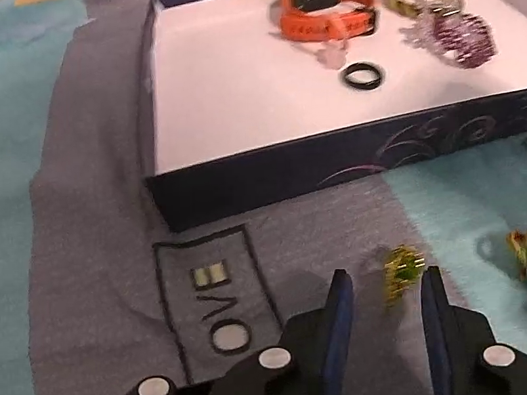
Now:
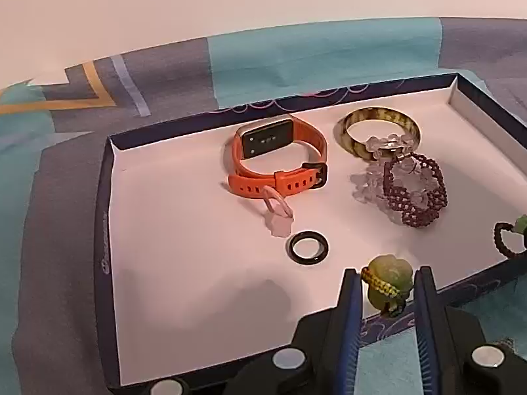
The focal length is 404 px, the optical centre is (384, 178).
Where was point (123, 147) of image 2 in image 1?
[168, 6]
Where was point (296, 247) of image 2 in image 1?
[351, 75]
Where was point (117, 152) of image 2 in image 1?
[161, 10]
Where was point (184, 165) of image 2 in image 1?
[230, 21]
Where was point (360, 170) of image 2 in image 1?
[408, 25]
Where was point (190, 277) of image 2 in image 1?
[239, 102]
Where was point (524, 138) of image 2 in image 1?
out of view
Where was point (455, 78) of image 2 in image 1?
out of view
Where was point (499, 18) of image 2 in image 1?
out of view
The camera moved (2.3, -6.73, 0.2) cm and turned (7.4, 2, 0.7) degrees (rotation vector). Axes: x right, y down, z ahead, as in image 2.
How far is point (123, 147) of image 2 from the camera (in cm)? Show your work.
Same point in image 1: (168, 6)
Lens distortion: too large to triangulate
Depth ≈ 24.2 cm
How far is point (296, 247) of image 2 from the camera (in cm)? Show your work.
Same point in image 1: (351, 75)
Lens distortion: small
Corrected for the turn = (351, 75) rotated by (-7.4, -2, -0.7) degrees = (337, 129)
Disparity in y = 129 - 247 = -118 px
Pixels from centre = 129 - 178 = -49 px
Depth = (focal length * move down - pixels from centre * move ahead) / disparity = (404 * (-6.73) - (-49) * 0.2) / (-118) = (-2718.92 - (-9.8)) / (-118) = -2709.12 / (-118) = 23.0 cm
